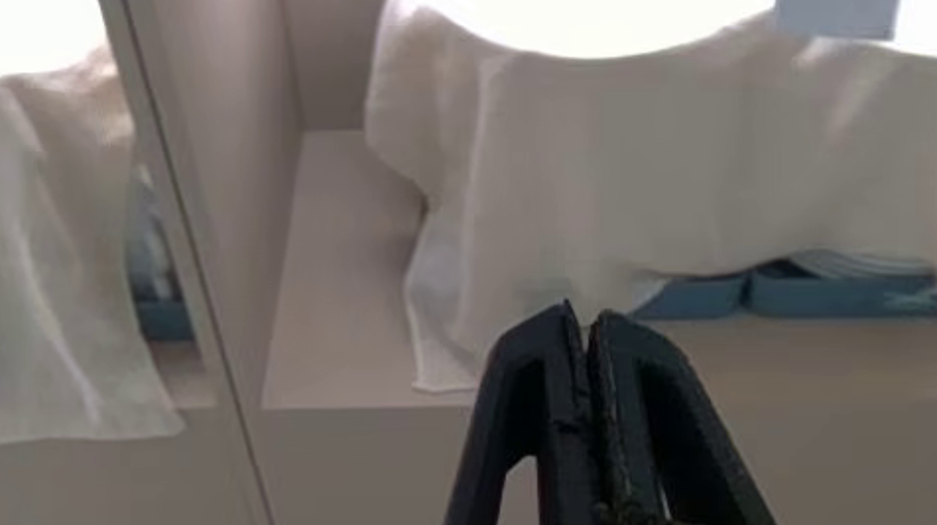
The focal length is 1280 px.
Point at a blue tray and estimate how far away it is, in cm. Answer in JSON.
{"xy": [705, 297], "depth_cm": 102.2}
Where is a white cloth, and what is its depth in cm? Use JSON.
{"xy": [636, 140], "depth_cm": 90.8}
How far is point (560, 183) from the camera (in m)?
0.929
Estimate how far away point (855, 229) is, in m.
0.961
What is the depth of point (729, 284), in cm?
101.6
